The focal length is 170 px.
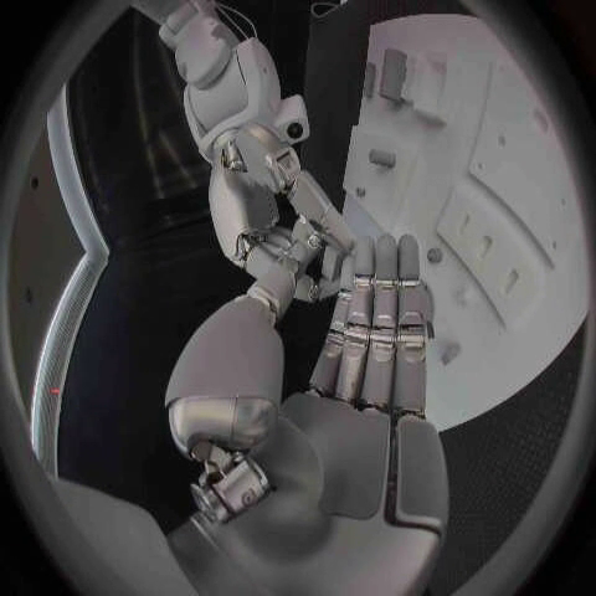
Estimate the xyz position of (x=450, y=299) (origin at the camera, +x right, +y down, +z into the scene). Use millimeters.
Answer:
(172, 2, 148)

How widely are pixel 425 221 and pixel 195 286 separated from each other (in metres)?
1.104

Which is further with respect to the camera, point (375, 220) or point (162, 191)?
point (162, 191)

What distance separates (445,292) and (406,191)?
11.4 centimetres

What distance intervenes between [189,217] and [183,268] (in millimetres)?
560

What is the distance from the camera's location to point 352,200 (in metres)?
0.308

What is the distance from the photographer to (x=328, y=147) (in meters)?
0.359

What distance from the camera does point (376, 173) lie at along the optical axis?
0.696 ft

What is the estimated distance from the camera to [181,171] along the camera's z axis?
1.039 meters

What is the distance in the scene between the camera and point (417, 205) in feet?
0.554

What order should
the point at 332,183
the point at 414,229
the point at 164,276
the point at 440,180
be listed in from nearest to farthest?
the point at 440,180, the point at 414,229, the point at 332,183, the point at 164,276

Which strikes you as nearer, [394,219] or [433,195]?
[433,195]

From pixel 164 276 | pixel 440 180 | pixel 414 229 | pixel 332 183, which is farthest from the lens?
pixel 164 276

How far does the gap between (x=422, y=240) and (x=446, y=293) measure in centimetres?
6.0

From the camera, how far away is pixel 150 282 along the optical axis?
91.4 centimetres

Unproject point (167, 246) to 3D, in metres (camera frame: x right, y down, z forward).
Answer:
(-1.149, -0.352, 1.155)

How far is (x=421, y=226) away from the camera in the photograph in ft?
0.559

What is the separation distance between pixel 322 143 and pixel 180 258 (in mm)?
1182

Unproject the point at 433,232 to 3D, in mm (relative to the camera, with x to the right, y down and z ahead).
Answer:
(157, -61, 155)

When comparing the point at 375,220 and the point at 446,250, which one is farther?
the point at 375,220

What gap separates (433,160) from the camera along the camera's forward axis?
13.0 cm

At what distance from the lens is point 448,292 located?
0.486 ft

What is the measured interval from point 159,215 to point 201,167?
1.869 feet
